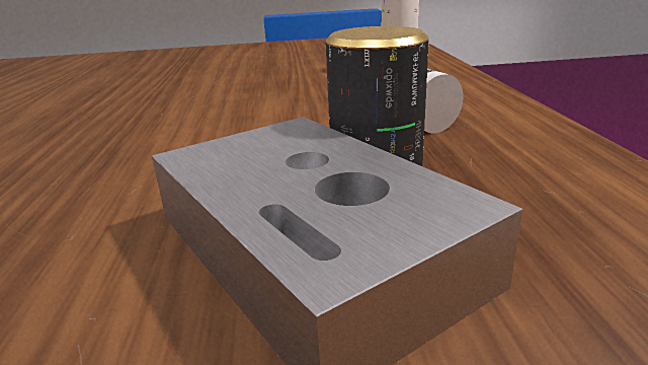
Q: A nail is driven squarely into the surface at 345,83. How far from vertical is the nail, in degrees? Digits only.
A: 90
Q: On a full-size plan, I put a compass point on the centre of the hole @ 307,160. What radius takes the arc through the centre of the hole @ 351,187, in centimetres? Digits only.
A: 5
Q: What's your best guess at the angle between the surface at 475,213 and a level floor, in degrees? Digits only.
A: 0
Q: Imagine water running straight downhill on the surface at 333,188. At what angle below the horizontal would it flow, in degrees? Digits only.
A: 90
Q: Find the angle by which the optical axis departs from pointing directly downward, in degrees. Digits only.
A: 64
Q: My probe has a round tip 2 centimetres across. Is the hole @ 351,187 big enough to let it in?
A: yes
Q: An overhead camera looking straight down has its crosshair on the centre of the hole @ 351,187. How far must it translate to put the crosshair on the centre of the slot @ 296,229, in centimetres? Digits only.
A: 5
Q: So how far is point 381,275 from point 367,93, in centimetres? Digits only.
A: 17
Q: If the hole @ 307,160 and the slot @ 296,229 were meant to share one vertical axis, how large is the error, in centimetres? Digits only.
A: 8
